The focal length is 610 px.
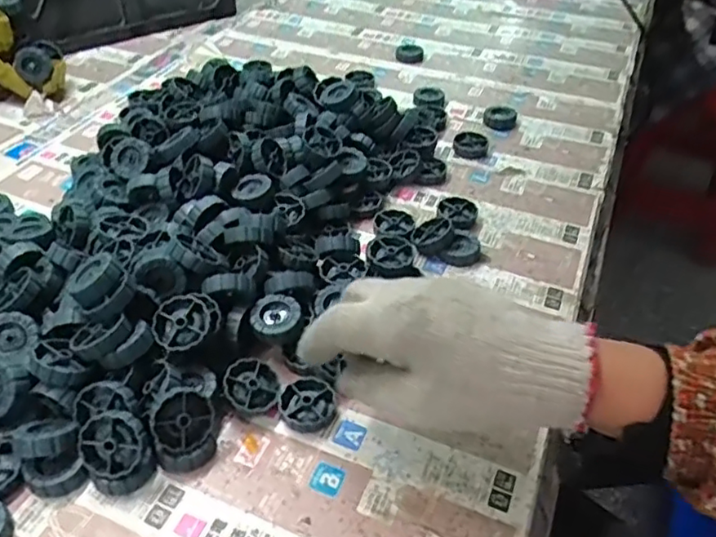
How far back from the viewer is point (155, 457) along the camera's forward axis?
39.8cm

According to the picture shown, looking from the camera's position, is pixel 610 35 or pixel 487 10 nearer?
pixel 610 35

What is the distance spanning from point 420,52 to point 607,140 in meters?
0.283

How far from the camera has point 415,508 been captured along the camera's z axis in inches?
15.20

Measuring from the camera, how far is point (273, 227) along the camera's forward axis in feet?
1.645

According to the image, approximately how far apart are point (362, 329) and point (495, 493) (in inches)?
5.81

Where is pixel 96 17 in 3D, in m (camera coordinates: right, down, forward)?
(-0.361, -0.347, 0.849)

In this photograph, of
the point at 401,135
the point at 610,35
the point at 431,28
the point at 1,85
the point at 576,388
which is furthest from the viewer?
the point at 431,28

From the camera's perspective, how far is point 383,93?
0.762m

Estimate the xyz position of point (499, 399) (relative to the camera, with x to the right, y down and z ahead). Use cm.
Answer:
(7.5, 7.0, 32.8)

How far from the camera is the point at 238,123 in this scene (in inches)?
24.13

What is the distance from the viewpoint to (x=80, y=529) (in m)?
0.370

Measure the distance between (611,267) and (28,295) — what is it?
4.183ft

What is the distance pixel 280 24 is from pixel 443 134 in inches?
15.08

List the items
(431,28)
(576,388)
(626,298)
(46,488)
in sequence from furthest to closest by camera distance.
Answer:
(626,298) > (431,28) > (46,488) > (576,388)

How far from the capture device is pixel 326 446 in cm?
41.8

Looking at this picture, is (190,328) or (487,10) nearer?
(190,328)

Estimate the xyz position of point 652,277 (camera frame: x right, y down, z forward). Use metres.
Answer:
(0.699, 0.020, 1.456)

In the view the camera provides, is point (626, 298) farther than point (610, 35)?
Yes

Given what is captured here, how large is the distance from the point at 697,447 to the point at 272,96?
513 millimetres

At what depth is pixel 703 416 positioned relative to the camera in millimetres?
317

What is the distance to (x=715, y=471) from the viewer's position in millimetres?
328

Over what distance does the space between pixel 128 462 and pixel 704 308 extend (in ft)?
4.980
